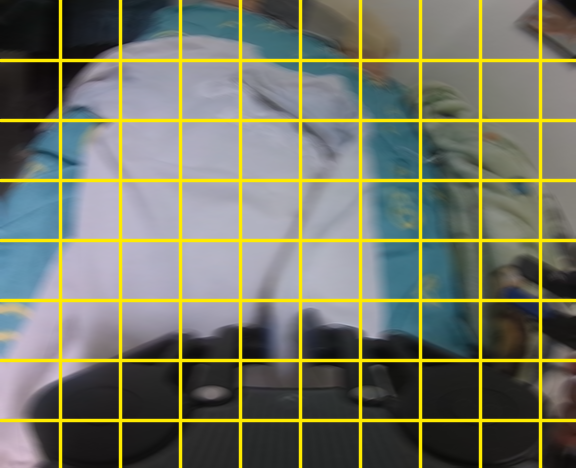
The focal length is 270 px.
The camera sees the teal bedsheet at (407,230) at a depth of 0.360 meters.
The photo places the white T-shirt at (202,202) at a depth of 0.185 meters.
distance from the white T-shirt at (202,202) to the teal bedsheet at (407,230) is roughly 0.290 meters
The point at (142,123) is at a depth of 0.202 meters.
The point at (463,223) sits 0.436 meters from the camera.
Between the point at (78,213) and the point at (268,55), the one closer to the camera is the point at (78,213).
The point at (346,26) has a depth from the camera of 0.727 meters.
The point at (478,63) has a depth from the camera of 0.782 meters.
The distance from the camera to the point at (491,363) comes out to 0.311 meters.
